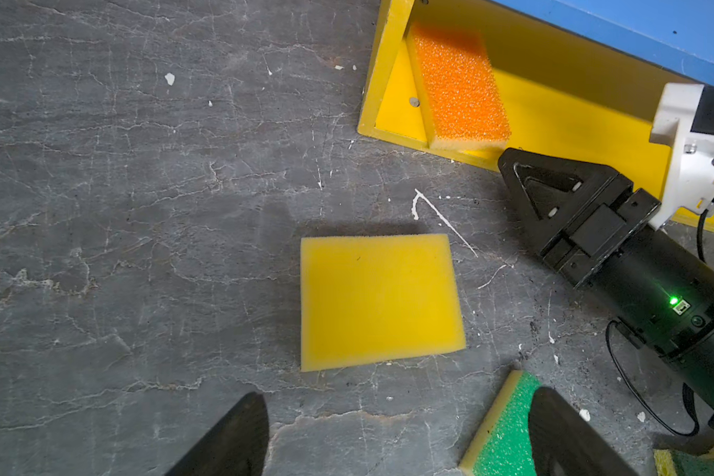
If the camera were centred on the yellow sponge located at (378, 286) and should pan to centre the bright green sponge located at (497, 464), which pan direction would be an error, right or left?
left

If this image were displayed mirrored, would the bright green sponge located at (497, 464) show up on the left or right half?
left

